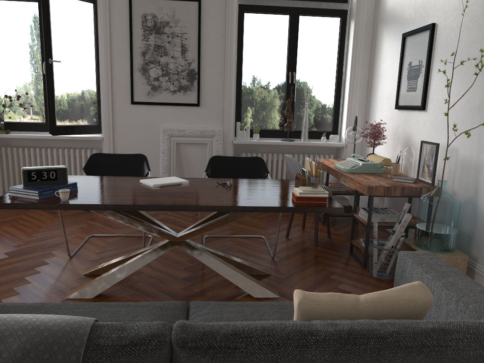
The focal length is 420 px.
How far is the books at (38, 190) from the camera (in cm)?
284.4
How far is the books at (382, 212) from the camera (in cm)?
380.4
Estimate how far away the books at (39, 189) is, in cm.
284.1
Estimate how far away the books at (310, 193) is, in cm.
291.0
